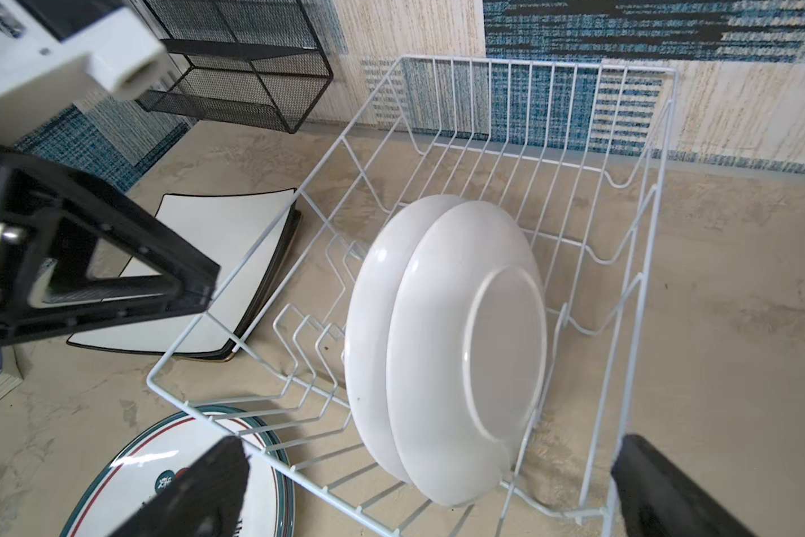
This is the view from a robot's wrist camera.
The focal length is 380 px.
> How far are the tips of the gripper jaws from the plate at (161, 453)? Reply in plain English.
Close to 0.39 m.
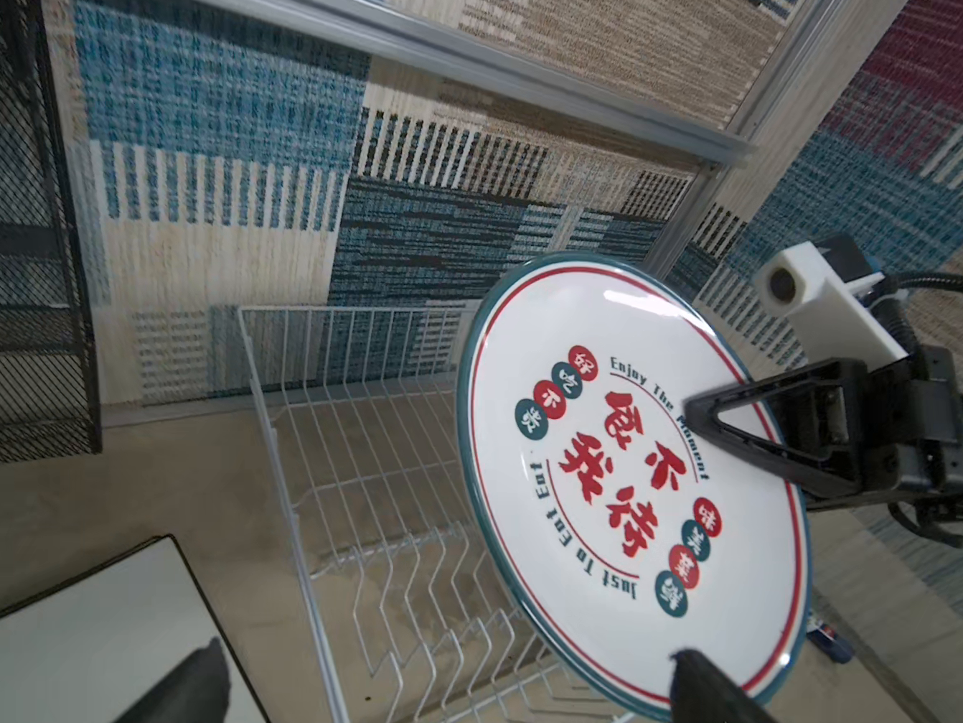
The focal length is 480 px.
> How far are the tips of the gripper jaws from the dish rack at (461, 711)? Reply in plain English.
Close to 0.38 m.
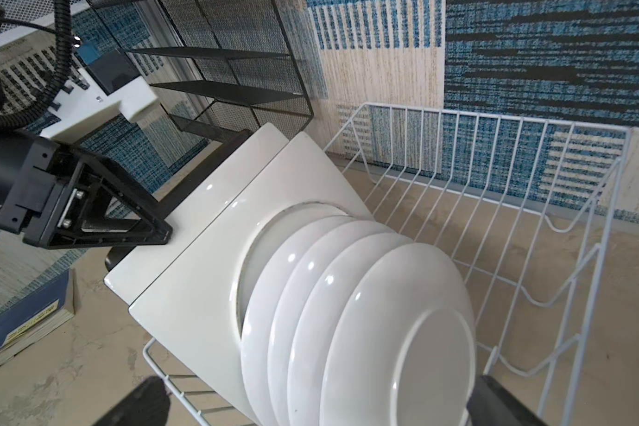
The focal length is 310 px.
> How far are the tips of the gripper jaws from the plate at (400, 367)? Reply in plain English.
Close to 0.14 m.
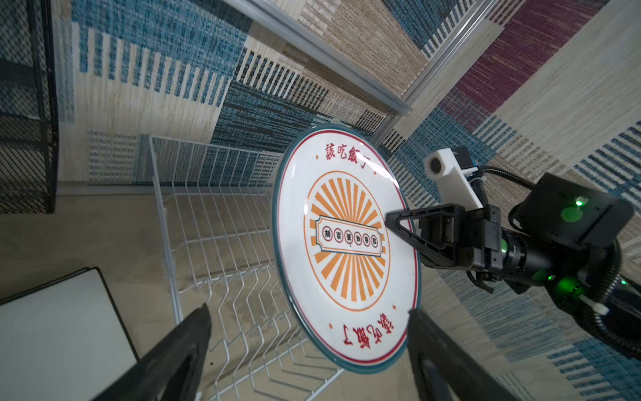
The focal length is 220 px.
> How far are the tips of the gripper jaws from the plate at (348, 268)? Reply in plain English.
Close to 0.11 m.
